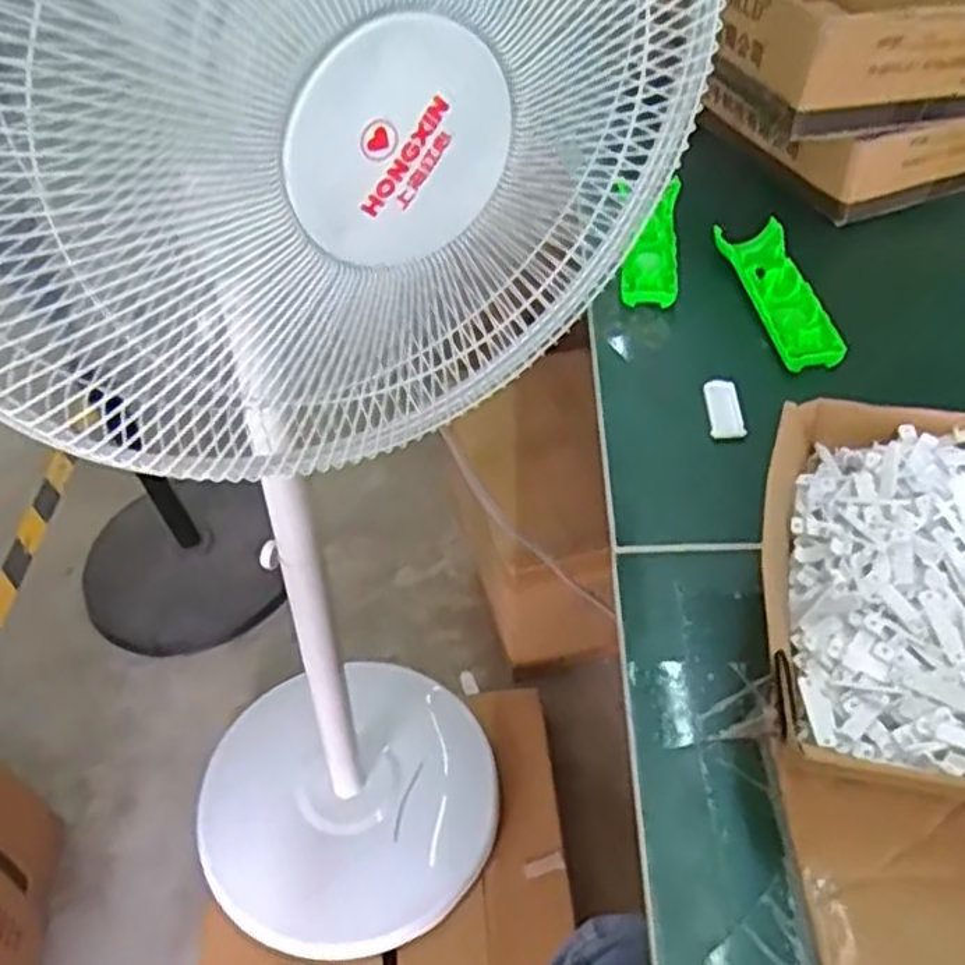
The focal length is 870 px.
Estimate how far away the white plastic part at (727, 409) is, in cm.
60.6
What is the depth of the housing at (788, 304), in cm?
67.3
